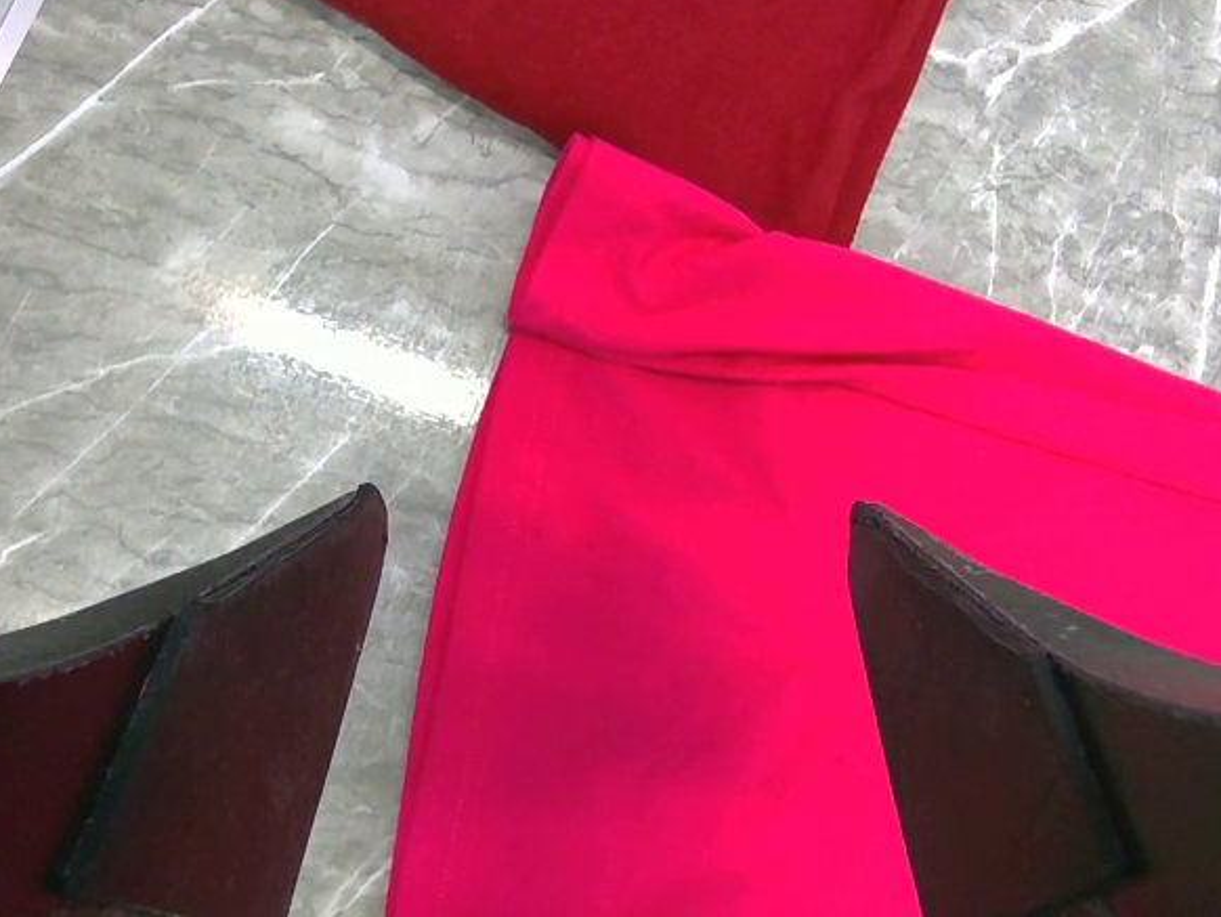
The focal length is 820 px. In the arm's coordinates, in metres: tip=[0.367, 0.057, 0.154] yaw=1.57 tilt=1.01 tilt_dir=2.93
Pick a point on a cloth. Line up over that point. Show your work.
Cloth: pixel (745, 47)
Going straight down, the gripper lands at: (505, 505)
Error right in the image ~ 0.075 m
Error up in the image ~ 0.162 m
Image right, in the arm's axes = (cos(yaw), sin(yaw)) = (cos(1.57), sin(1.57)) = (0.001, 1.000)
Image up, in the arm's axes = (-sin(yaw), cos(yaw)) = (-1.000, 0.001)
Move = error right * image right + error up * image up = 0.075 * (0.001, 1.000) + 0.162 * (-1.000, 0.001) = (-0.162, 0.075) m
Target = tip + move = (0.367, 0.057) + (-0.162, 0.075) = (0.205, 0.132) m
Length of the move = sqrt((-0.162)**2 + 0.075**2) = 0.179 m
Already lined up (within 0.02 m)? 0.179 >= 0.02, so no
